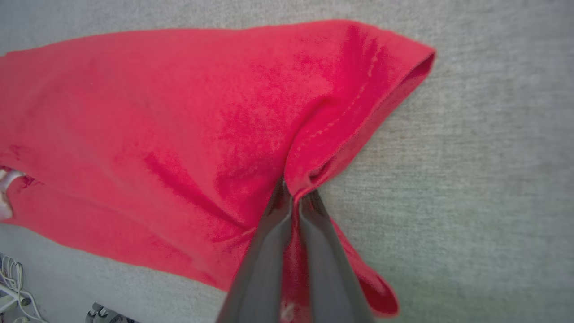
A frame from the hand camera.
Comparing point (524, 93) and point (73, 141), the smaller distance from the camera belongs to point (524, 93).
The distance from the camera to point (162, 269) is 13 cm.
In this image, the depth of point (247, 94) is roughly 10 cm.
A straight line from point (73, 141) to point (282, 155) would be 15 cm long.
The segment joining point (247, 94) and point (400, 242) has a length of 9 cm.
